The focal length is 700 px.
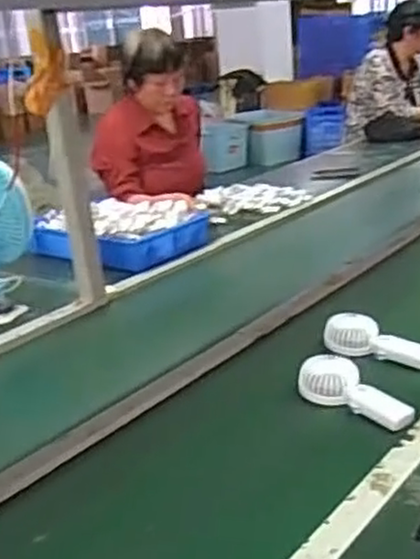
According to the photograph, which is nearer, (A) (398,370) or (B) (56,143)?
(A) (398,370)

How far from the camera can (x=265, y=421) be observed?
1.037 meters

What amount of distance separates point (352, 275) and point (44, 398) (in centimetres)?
72.3

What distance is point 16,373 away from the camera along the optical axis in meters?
1.417

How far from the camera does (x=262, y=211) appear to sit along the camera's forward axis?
226.0 cm

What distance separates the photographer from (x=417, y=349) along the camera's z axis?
1.152 metres

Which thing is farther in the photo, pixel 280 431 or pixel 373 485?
pixel 280 431

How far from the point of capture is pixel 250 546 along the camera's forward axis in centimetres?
73.4

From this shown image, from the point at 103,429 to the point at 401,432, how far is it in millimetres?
428

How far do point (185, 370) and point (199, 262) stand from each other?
2.079ft

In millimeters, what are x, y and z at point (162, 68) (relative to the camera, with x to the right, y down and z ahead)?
(-159, -705, 2447)

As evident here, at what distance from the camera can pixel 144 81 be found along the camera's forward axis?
245.3cm

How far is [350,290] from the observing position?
5.031 feet

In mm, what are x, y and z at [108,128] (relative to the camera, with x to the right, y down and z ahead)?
(-329, -485, 2351)

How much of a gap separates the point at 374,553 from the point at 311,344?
594 mm

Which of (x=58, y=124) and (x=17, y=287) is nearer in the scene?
(x=58, y=124)

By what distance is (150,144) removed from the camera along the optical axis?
2423 mm

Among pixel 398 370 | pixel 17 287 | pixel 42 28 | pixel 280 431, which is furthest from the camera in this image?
pixel 17 287

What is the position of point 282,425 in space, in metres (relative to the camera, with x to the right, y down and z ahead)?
(0.106, 0.216, 1.016)

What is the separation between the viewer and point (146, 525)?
2.589 feet

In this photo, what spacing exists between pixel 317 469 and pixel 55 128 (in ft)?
2.935

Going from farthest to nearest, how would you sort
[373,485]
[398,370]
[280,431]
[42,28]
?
[42,28] > [398,370] > [280,431] > [373,485]

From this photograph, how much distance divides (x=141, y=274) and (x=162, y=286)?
79 mm
